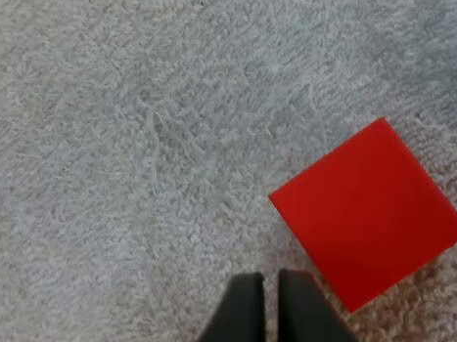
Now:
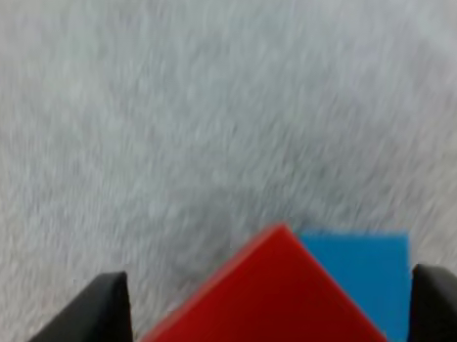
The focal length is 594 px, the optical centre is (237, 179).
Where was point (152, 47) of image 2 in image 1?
out of view
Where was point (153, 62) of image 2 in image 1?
out of view
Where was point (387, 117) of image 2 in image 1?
out of view
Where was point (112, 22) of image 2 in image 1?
out of view
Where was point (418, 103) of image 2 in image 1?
out of view
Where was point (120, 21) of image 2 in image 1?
out of view
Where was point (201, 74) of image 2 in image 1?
out of view
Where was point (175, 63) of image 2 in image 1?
out of view
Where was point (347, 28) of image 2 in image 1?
out of view
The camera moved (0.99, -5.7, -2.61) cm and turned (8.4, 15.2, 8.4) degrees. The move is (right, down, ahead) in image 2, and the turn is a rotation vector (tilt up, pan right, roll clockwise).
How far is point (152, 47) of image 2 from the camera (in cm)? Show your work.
Same point in image 1: out of view, so can't triangulate
Depth ≈ 27.5 cm
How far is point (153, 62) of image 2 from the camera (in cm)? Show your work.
Same point in image 1: out of view, so can't triangulate
Depth ≈ 27.3 cm
